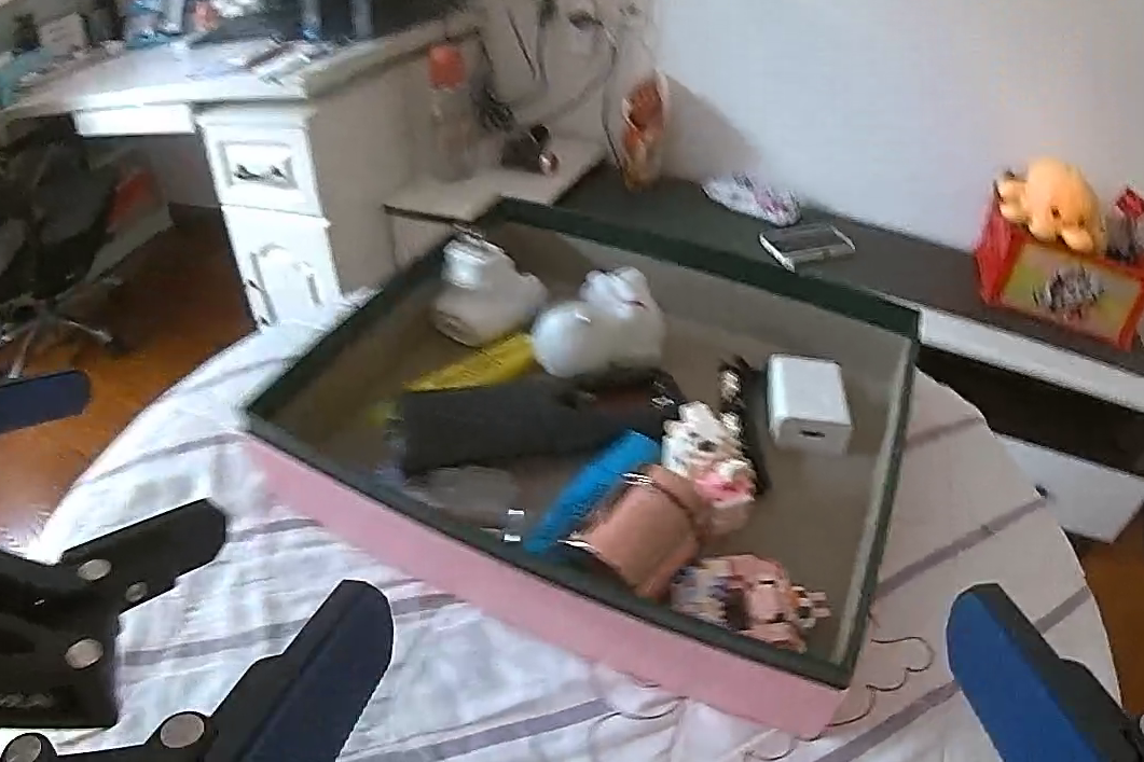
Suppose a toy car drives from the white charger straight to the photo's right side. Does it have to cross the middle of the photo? no
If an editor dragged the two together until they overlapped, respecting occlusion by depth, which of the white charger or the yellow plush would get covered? the yellow plush
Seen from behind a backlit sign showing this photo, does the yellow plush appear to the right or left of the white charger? left
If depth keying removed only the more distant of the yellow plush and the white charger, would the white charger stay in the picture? yes
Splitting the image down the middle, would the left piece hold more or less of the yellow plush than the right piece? less
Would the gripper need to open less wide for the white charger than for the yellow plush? yes
